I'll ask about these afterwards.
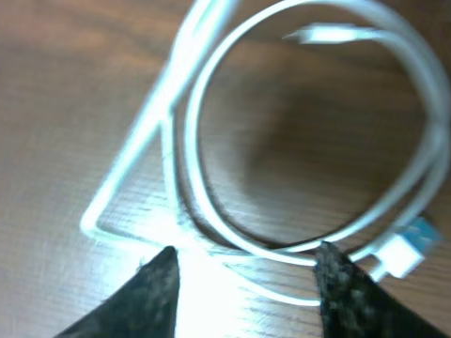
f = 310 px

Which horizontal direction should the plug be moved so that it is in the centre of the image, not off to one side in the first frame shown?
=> Left
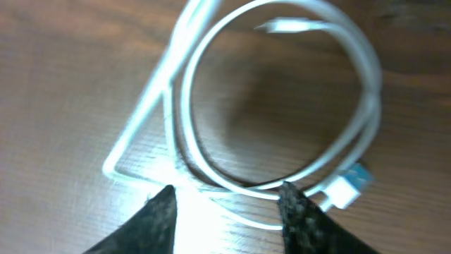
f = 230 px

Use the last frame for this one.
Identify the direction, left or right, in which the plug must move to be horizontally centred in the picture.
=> Left
